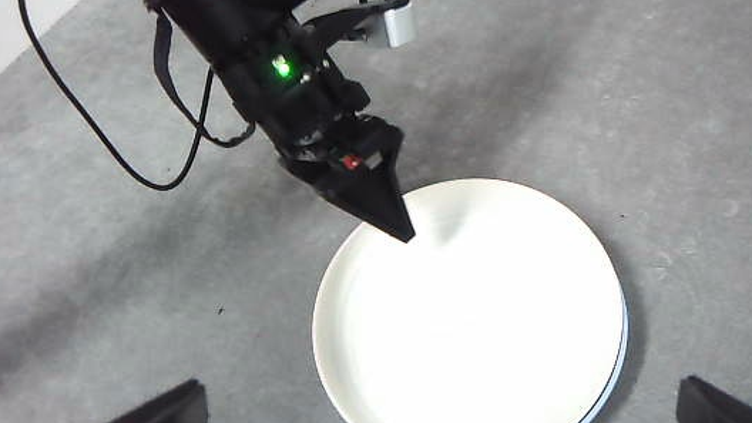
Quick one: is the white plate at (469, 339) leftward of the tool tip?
nope
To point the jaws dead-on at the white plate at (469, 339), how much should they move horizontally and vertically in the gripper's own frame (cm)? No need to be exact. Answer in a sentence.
Go 2 cm right and 15 cm down.
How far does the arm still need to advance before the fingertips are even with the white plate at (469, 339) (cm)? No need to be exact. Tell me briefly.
Approximately 28 cm.
